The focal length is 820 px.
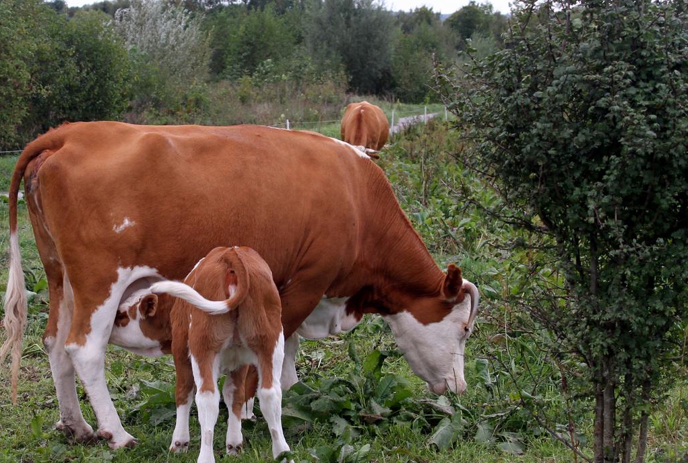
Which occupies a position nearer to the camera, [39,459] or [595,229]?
[595,229]

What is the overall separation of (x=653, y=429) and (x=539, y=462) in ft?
2.58

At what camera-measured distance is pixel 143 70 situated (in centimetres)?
2465

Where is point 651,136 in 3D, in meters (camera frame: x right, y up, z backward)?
(1.14, 0.36, -3.06)

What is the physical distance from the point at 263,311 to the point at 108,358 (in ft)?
9.09

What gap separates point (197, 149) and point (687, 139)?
10.1 ft

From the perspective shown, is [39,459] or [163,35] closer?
[39,459]

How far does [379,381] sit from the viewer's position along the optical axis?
549 centimetres

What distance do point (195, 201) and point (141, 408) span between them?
1532 mm

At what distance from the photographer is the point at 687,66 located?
330 centimetres

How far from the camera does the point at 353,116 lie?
16.9 meters

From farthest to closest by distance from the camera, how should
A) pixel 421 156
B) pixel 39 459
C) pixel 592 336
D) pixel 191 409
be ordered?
pixel 421 156, pixel 191 409, pixel 39 459, pixel 592 336

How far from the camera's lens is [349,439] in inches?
188

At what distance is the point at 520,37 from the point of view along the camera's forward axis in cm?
349

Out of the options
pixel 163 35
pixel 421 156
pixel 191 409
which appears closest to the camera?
pixel 191 409

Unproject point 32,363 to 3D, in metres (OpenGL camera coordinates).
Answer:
(-2.51, -1.06, -6.61)

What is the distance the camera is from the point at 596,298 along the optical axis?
11.3ft

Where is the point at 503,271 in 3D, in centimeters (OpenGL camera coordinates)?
(152, -38, -790)

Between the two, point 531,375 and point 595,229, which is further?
point 531,375

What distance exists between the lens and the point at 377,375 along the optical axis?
5.52m

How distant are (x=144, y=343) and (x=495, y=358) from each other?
2593mm

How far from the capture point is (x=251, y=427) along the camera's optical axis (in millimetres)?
5350

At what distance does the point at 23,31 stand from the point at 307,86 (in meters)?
17.1
